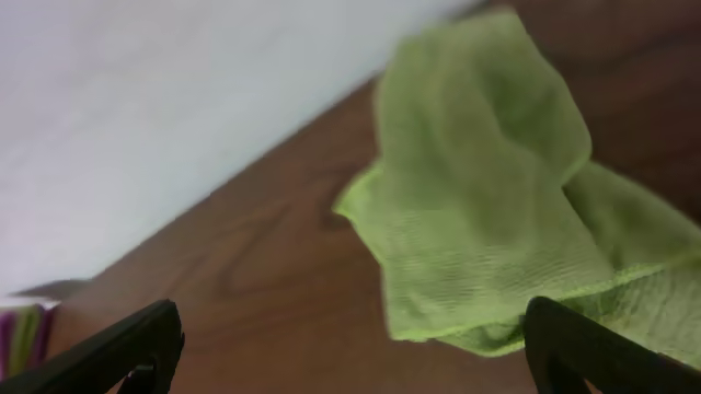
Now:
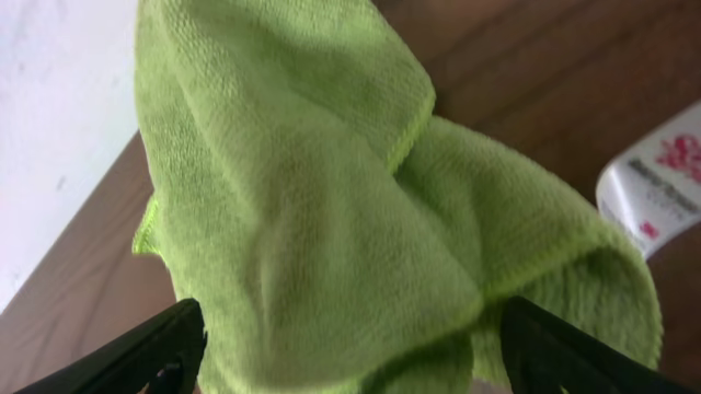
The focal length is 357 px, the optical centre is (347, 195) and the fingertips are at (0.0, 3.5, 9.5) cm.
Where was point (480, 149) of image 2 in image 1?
[623, 186]
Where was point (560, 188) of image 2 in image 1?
[684, 219]
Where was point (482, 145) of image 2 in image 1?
[625, 183]
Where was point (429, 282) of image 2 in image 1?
[583, 261]
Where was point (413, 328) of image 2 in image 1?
[569, 285]
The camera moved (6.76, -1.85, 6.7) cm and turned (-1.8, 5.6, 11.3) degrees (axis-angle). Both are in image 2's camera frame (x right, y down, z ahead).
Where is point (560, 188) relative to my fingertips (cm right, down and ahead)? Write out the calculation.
Same point in image 1: (684, 219)
Lens distortion: small
Without the rotation = (684, 219) rotated by (1.8, -5.6, -11.3) degrees = (621, 148)
Disparity in x = 621 - 560 = 61 px
Pixels from centre = 621 - 347 = 274 px
Depth = (focal length × move right - pixels from centre × move ahead) / disparity = (357 × 6.76 - 274 × 6.7) / 61 = (2413.32 - 1835.8) / 61 = 577.52 / 61 = 9.5 cm
Right of the camera = (x - centre x) × depth / focal length = (560 - 347) × 9.5 / 357 = 5.7 cm
Down from the camera = (y - centre y) × depth / focal length = (188 - 195) × 9.5 / 357 = -0.2 cm
From the fingertips = (right, down, depth) - fingertips = (5.7, -0.2, 9.5) - (0.0, 3.5, 9.5) = (5.7, -3.7, 0.0) cm
Is that point where the fingertips would close? no
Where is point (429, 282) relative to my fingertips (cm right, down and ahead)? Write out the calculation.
Same point in image 1: (583, 261)
Lens distortion: small
Without the rotation = (583, 261) rotated by (1.8, -5.6, -11.3) degrees = (542, 205)
Disparity in x = 542 - 429 = 113 px
Pixels from centre = 542 - 347 = 195 px
Depth = (focal length × move right - pixels from centre × move ahead) / disparity = (357 × 6.76 - 195 × 6.7) / 113 = (2413.32 - 1306.5) / 113 = 1106.82 / 113 = 9.8 cm
Right of the camera = (x - centre x) × depth / focal length = (429 - 347) × 9.8 / 357 = 2.3 cm
Down from the camera = (y - centre y) × depth / focal length = (282 - 195) × 9.8 / 357 = 2.4 cm
From the fingertips = (right, down, depth) - fingertips = (2.3, 2.4, 9.8) - (0.0, 3.5, 9.5) = (2.3, -1.1, 0.3) cm
Is that point where the fingertips would close? maybe
